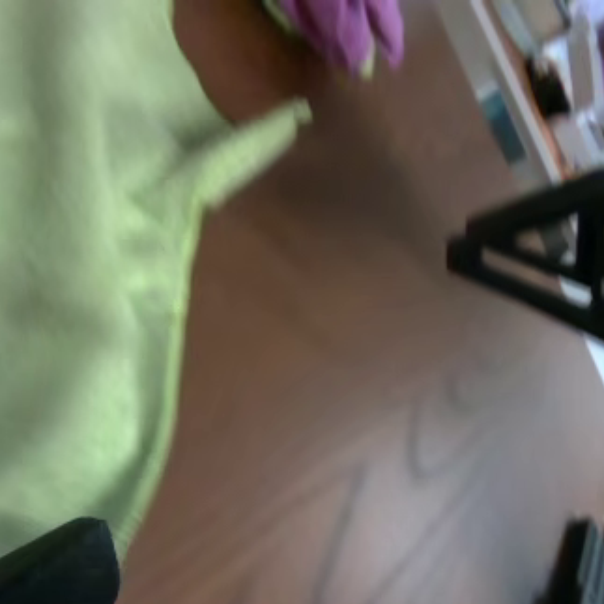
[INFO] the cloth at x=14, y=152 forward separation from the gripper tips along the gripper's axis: 16.1 cm
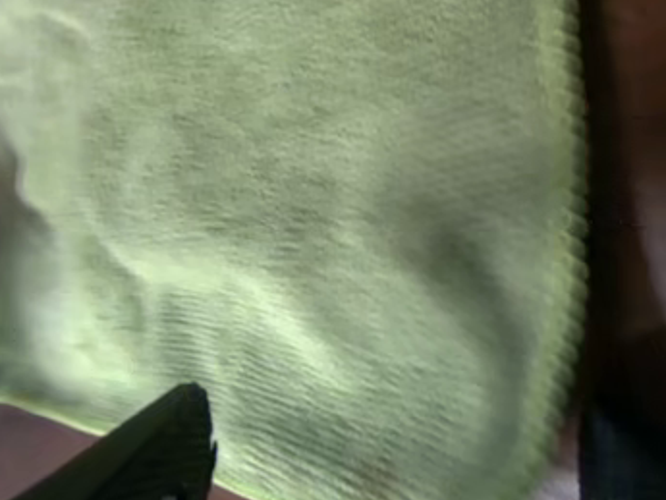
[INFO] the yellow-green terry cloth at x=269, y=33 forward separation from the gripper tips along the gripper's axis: 6.7 cm
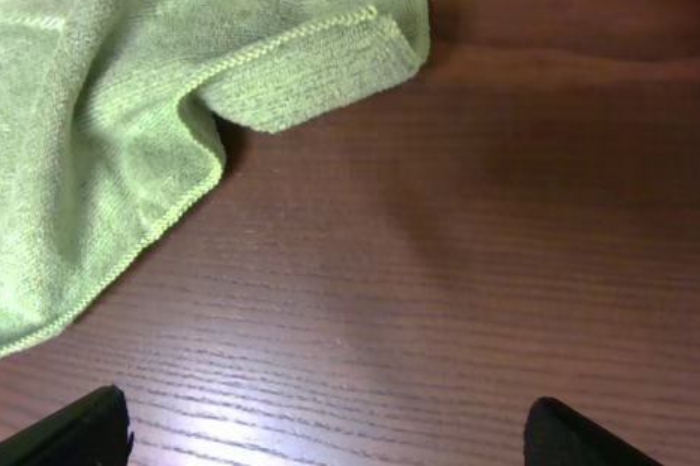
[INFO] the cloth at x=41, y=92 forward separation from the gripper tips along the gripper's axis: 11.5 cm
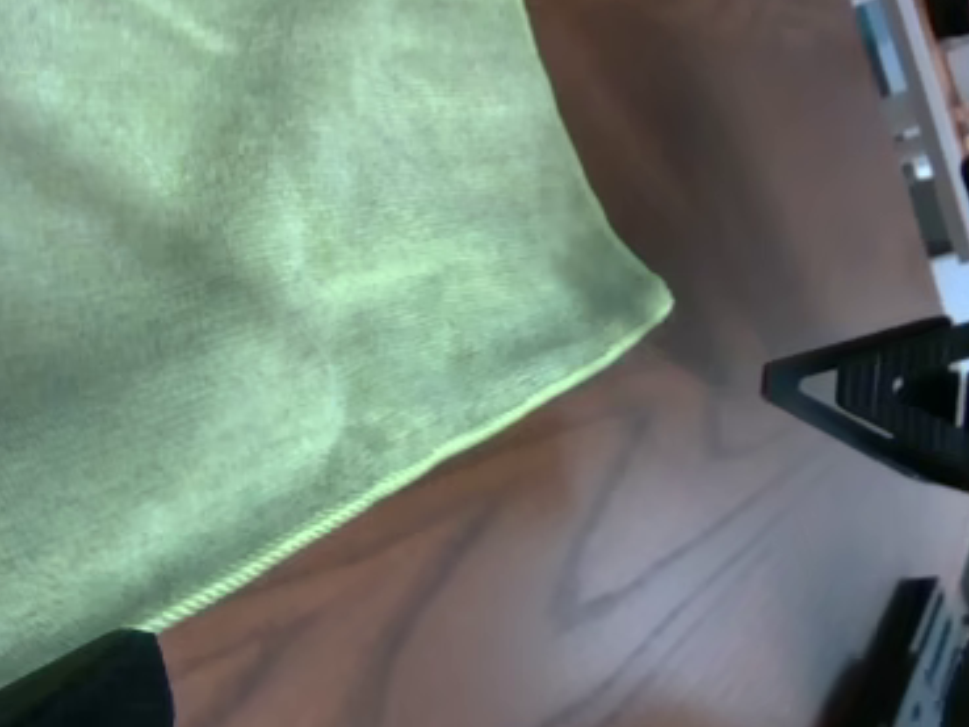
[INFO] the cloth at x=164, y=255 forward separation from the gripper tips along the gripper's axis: 11.6 cm
